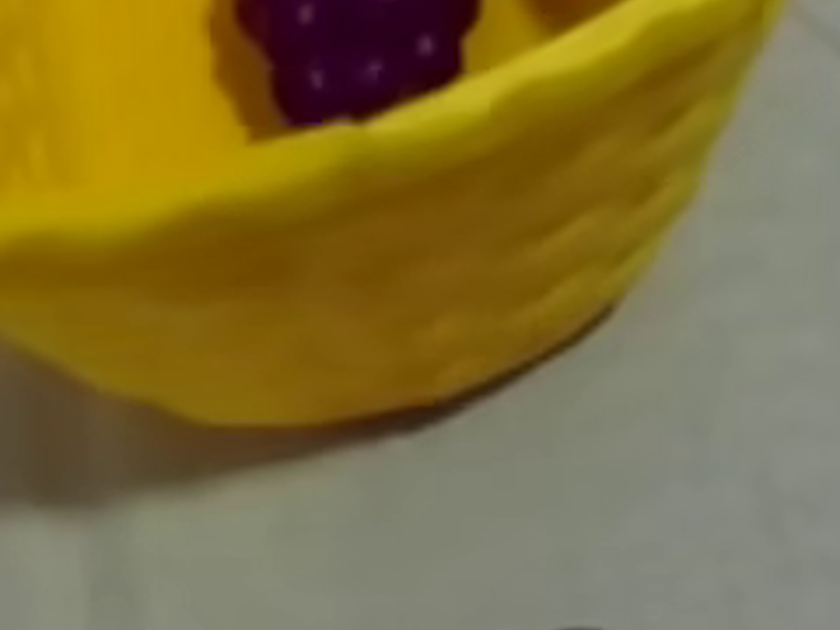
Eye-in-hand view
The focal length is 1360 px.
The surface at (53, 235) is 112 mm above the work surface.
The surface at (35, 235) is 112 mm above the work surface.
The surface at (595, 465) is 0 mm above the work surface.
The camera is 267 mm above the work surface.
